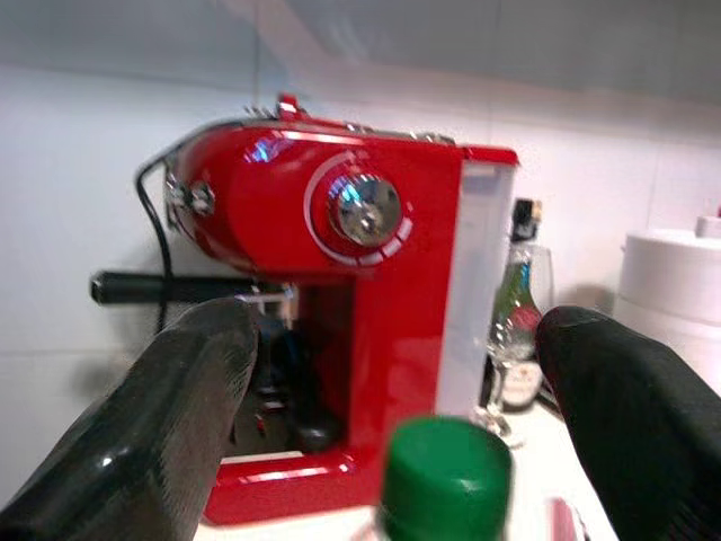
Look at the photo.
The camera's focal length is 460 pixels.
Compared with the point at (260, 21), is the point at (428, 482) farther from the camera? no
Compared with the green cap at (446, 479), is the point at (518, 126) farther from the camera? yes
Compared with the point at (101, 147), is the point at (372, 304) farther from the camera? no
What's the straight distance from the point at (428, 482) over to the green cap at (446, 479)? Reply in plain English. Around 0.004 meters.
how far away is the point at (370, 147) from the camera in this shot
Reply in plain English. It's roughly 0.287 meters from the lens.
